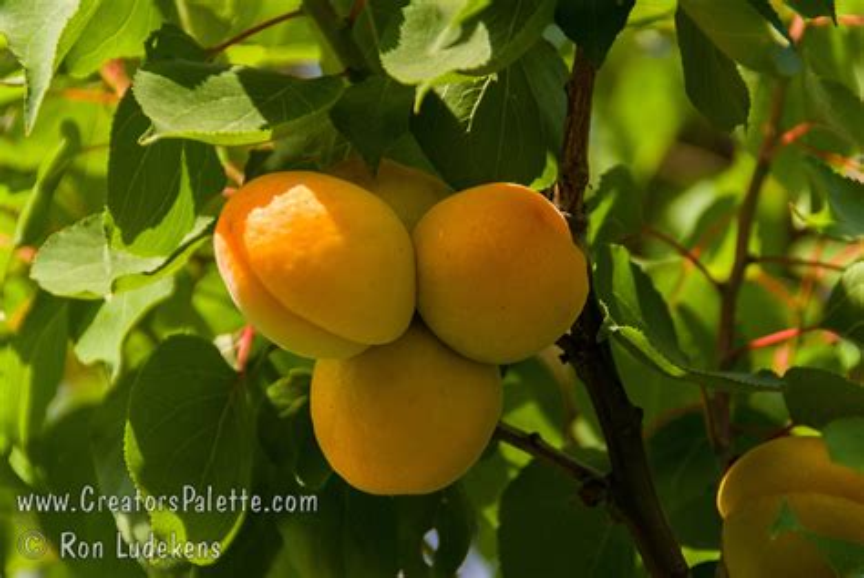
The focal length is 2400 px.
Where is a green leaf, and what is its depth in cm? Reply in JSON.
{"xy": [190, 438], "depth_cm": 66.3}
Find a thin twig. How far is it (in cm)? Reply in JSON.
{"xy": [556, 460], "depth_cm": 67.9}
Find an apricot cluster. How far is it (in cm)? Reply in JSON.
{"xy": [370, 301], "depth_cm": 57.3}
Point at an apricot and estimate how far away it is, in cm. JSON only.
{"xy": [316, 263], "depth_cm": 57.0}
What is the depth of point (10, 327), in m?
0.752
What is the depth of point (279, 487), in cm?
69.5
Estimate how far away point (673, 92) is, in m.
0.969
